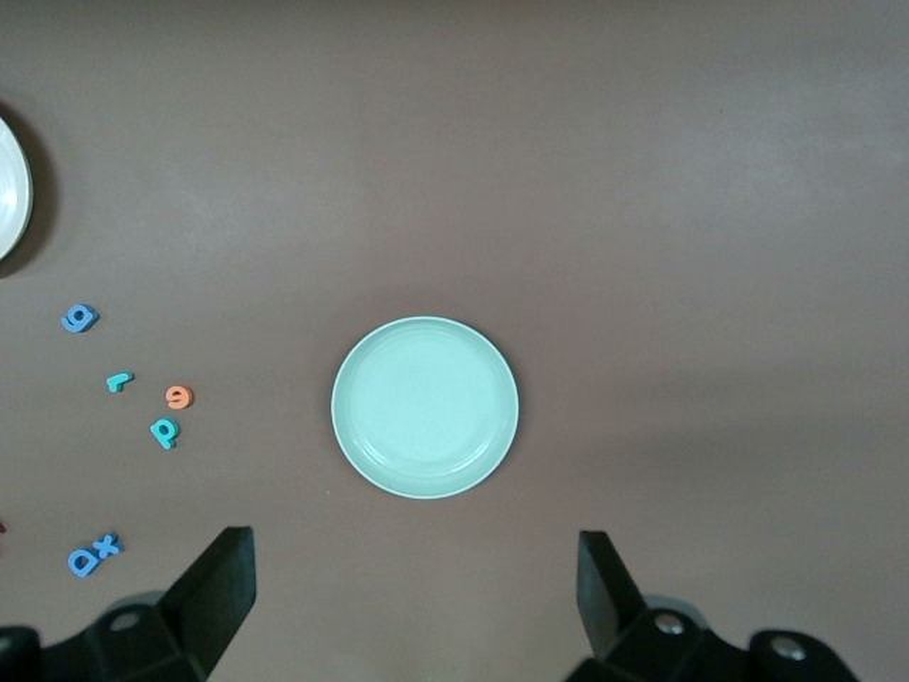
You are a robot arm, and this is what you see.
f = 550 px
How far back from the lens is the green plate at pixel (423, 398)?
23.6 inches
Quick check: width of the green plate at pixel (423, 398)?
7.7 inches
